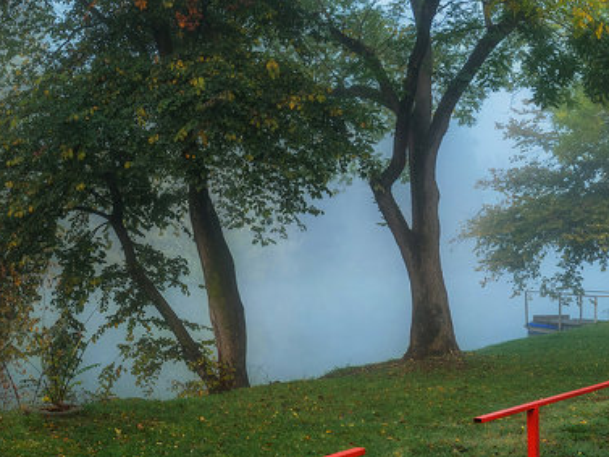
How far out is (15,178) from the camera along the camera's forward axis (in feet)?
51.5

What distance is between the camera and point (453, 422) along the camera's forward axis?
12011 mm

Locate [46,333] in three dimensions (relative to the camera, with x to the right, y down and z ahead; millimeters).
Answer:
(-3333, 1398, 15056)

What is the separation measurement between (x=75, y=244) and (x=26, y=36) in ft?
11.3

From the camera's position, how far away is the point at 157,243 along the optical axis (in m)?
45.5

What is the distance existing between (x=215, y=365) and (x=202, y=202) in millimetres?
2810

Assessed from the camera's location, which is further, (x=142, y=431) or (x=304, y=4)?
(x=304, y=4)

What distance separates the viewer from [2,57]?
1841cm

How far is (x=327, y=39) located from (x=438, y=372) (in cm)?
608

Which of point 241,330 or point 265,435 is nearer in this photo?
point 265,435

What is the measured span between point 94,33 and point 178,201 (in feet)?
9.80

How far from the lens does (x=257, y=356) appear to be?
146ft

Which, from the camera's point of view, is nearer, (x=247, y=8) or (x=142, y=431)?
(x=142, y=431)

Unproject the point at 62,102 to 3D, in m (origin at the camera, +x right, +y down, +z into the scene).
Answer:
(-3.30, -1.78, 15.82)

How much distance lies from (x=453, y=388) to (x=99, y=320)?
113 feet

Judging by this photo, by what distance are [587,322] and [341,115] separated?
23.3 meters

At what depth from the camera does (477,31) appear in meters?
19.8

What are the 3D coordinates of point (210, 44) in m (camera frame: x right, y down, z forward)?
(-1.30, -2.70, 16.05)

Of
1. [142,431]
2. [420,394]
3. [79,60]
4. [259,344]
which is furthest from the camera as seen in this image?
[259,344]

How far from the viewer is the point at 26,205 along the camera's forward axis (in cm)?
1549

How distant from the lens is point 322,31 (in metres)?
18.5

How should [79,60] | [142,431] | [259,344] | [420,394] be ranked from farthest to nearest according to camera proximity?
[259,344] > [79,60] > [420,394] > [142,431]

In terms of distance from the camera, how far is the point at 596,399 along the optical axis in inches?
503
